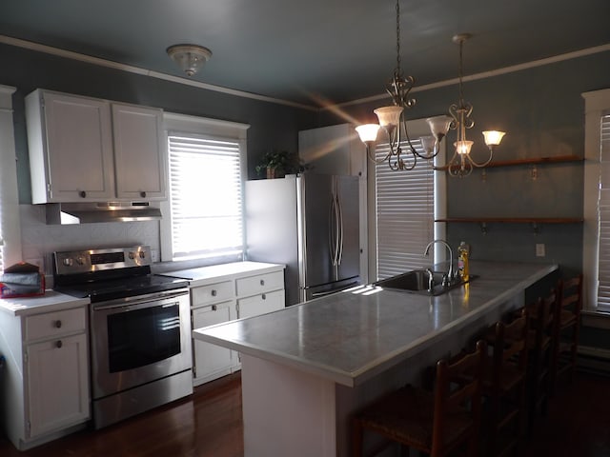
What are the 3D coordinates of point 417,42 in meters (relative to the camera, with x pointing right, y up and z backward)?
(0.80, 1.33, -3.13)

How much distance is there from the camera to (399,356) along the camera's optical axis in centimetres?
166

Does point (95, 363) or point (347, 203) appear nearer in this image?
point (95, 363)

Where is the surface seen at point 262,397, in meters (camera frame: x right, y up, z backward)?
(-0.19, -0.76, -1.97)

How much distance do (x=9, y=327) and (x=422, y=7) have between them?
122 inches

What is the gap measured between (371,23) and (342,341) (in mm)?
2028

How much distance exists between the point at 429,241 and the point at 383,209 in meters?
0.59

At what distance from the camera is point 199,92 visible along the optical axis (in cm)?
404

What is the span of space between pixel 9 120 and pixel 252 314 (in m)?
2.28

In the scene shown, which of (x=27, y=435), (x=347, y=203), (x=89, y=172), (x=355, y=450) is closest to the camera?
(x=355, y=450)

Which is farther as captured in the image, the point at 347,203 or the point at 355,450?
the point at 347,203

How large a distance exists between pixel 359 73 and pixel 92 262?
2.67m

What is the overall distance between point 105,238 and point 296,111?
2588 mm

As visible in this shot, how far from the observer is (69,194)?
115 inches

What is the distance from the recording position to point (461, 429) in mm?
1709

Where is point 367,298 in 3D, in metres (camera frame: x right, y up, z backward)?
(0.37, -0.41, -2.60)

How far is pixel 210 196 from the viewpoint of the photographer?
4094mm

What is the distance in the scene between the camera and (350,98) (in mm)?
4727

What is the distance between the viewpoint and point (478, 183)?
13.2 ft

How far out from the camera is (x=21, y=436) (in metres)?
2.56

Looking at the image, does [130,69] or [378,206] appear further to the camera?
[378,206]

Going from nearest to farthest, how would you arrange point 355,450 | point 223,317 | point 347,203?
point 355,450 → point 223,317 → point 347,203

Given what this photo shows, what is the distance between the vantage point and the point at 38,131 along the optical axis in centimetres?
286
